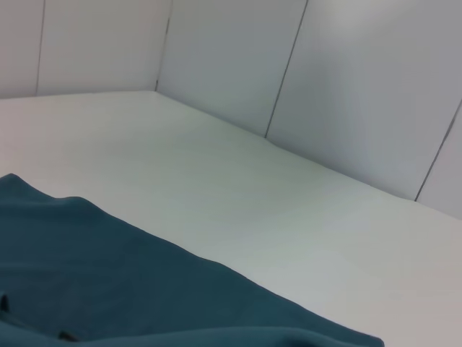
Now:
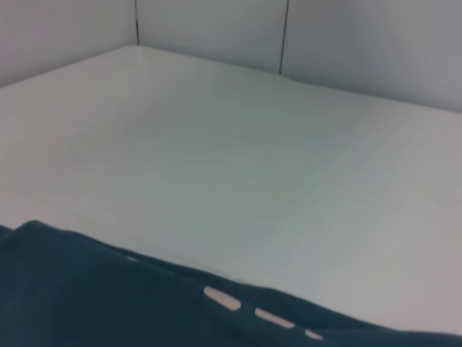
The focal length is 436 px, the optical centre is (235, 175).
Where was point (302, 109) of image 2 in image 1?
[275, 165]
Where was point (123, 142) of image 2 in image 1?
[131, 156]
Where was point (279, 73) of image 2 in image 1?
[264, 137]
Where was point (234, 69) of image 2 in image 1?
[229, 126]
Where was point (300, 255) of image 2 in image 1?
[245, 252]
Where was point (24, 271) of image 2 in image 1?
[49, 216]
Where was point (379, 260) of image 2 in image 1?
[300, 267]
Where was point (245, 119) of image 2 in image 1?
[228, 162]
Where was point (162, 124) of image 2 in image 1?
[163, 151]
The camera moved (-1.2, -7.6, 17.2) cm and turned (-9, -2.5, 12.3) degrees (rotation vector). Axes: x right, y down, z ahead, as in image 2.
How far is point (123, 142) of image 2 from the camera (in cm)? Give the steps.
Same point in image 1: (131, 156)
Lens distortion: small
Without the rotation = (131, 156) rotated by (9, 2.5, -12.3) degrees = (140, 108)
Disparity in y = 108 − 142 = -34 px
Pixels from centre = 108 − 175 = -67 px
Depth = (focal length × move down − pixels from centre × move ahead) / disparity = (436 × (-7.6) − (-67) × 17.2) / (-34) = (-3313.6 − (-1152.4)) / (-34) = -2161.2 / (-34) = 63.6 cm
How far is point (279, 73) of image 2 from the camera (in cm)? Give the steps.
Same point in image 1: (264, 137)
Lens distortion: small
Without the rotation = (264, 137) rotated by (9, 2.5, -12.3) degrees = (268, 59)
Disparity in y = 59 − 73 = -14 px
Pixels from centre = 59 − 175 = -116 px
Depth = (focal length × move down − pixels from centre × move ahead) / disparity = (436 × (-7.6) − (-116) × 17.2) / (-14) = (-3313.6 − (-1995.2)) / (-14) = -1318.4 / (-14) = 94.2 cm
